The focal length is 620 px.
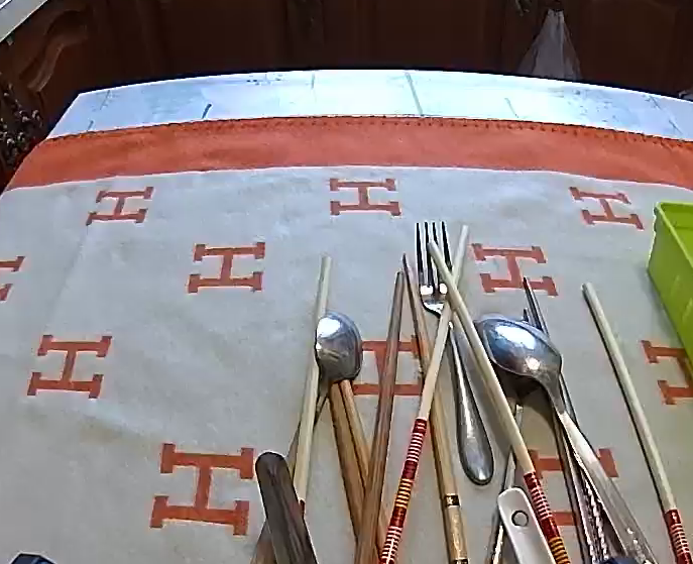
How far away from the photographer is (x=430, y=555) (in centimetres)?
24.5

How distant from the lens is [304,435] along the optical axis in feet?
0.93

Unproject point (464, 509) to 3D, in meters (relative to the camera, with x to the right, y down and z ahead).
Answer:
(0.054, 0.100, 0.260)

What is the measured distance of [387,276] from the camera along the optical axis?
369 millimetres

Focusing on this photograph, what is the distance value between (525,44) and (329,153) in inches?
28.11

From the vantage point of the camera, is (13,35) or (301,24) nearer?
(13,35)

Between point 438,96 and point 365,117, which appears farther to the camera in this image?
point 438,96

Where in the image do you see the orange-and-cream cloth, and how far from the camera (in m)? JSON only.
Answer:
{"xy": [119, 430], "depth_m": 0.293}

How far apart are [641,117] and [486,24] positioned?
534 millimetres

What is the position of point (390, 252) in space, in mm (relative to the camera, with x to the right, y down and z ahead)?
(27, -18, 385)

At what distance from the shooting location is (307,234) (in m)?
0.40

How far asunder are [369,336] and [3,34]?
58.4cm

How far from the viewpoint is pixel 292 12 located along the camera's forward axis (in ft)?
3.20

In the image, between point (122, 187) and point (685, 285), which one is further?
point (122, 187)

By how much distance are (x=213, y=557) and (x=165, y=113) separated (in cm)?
41.9

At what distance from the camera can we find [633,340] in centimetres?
33.1

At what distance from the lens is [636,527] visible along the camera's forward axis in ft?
0.80

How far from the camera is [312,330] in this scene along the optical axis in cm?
33.8
